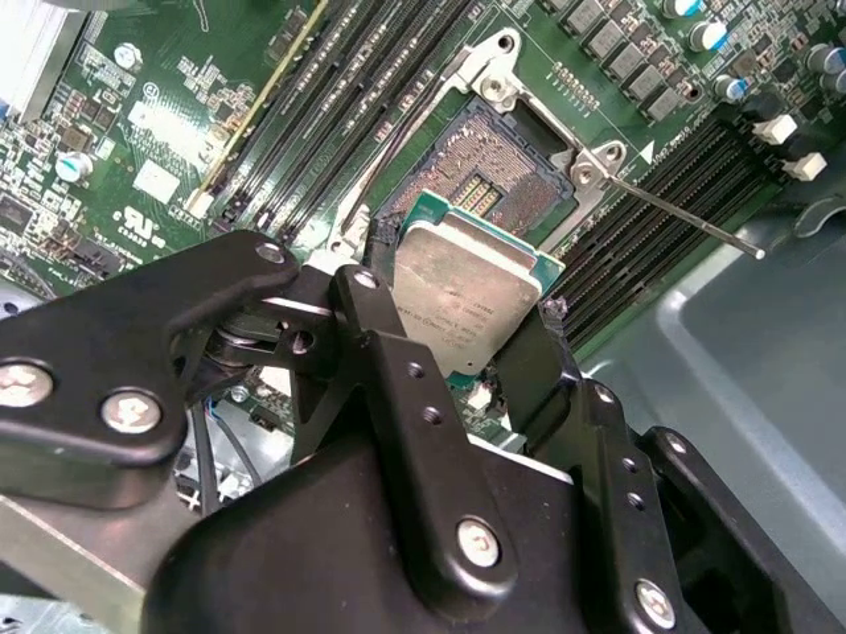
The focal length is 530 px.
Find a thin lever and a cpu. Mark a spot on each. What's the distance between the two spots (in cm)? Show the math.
Thin lever: pixel (686, 217), depth: about 15.2 cm
Cpu: pixel (467, 284), depth: about 14.7 cm
Offset across the image: about 6.8 cm
Depth offset = 15.2 - 14.7 = 0.5 cm
Total distance = sqrt(offset across the image^2 + depth offset^2) = sqrt(6.8^2 + 0.5^2) = 6.8 cm
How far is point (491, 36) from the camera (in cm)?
16.9
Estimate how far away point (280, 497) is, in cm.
6.5
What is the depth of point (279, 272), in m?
0.106
